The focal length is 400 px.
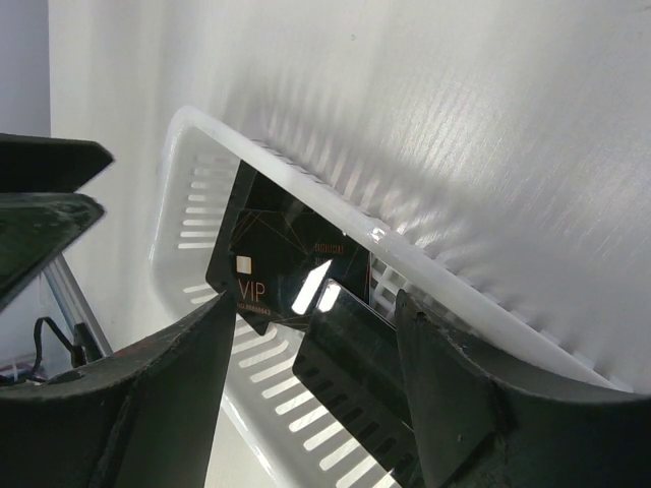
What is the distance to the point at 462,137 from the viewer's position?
0.419ft

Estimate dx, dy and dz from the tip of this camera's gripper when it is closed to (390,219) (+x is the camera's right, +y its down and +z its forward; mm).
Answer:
(28, -31, 4)

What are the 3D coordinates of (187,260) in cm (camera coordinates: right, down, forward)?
(-7.7, 0.7, 22.3)

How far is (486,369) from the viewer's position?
0.262ft

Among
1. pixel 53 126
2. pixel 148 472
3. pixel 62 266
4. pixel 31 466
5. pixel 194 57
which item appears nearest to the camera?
pixel 31 466

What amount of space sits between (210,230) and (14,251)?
0.288ft

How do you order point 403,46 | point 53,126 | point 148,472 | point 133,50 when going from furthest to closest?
point 53,126 > point 133,50 > point 403,46 > point 148,472

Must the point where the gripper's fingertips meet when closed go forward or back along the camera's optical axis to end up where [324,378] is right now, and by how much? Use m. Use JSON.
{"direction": "forward", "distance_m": 0.033}

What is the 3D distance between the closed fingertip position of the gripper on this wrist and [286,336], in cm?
6.4

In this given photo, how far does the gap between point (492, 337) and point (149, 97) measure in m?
0.282

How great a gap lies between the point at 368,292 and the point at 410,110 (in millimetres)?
70

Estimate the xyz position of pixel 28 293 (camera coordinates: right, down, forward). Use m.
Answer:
(-0.502, 0.078, 0.667)

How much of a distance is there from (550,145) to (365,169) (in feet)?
0.218

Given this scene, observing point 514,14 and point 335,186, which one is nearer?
point 514,14

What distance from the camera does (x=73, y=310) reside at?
51.7cm

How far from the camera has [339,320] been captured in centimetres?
17.0

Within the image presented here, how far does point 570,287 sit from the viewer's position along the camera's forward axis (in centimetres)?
11.2

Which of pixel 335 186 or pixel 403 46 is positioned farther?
pixel 335 186

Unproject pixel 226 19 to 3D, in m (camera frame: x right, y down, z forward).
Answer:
(-0.052, -0.119, 0.206)

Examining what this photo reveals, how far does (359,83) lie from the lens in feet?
0.502

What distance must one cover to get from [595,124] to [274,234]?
131 millimetres

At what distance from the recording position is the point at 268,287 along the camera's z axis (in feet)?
0.653

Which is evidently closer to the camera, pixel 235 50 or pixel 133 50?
pixel 235 50

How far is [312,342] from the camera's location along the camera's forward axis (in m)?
0.183

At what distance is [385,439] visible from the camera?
6.32 inches

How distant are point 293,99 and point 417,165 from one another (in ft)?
0.237

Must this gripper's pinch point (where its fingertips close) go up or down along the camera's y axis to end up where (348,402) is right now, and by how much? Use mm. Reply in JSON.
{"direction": "down", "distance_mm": 48}
